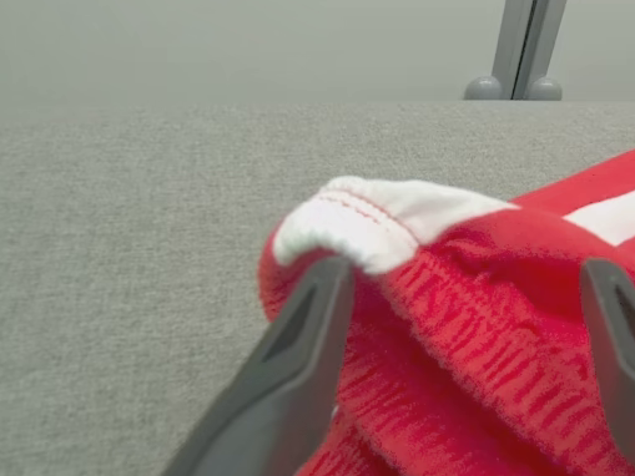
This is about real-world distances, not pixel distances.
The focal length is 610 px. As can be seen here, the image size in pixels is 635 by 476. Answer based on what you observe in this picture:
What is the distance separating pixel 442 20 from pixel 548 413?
21.71 inches

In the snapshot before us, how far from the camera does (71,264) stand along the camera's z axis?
0.226m

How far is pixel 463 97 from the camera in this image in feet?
2.108

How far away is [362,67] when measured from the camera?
0.619 m

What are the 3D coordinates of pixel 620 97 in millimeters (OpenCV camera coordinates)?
(347, -166, 654)

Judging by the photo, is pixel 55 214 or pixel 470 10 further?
pixel 470 10

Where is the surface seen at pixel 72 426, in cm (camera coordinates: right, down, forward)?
(-6.0, 4.8, 17.6)

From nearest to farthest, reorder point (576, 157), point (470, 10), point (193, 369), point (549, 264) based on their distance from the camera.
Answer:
1. point (549, 264)
2. point (193, 369)
3. point (576, 157)
4. point (470, 10)

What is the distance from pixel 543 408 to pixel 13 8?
597mm

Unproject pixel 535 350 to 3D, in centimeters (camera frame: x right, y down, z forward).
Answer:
(3.9, 2.1, 10.5)

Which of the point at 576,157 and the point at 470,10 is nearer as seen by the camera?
the point at 576,157

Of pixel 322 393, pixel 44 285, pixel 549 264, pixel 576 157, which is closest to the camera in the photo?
pixel 322 393

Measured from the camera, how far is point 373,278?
0.373 ft

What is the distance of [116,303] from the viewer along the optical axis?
21.0 cm

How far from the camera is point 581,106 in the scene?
13.24 inches

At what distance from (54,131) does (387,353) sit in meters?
0.240

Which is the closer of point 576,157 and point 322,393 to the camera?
point 322,393

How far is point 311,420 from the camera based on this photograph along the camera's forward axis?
8.5cm

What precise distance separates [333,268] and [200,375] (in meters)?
0.096

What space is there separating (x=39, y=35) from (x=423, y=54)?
334 mm

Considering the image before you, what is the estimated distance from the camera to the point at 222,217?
0.244m

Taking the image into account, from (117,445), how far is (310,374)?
0.104 metres

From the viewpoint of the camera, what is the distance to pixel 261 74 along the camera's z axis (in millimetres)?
620
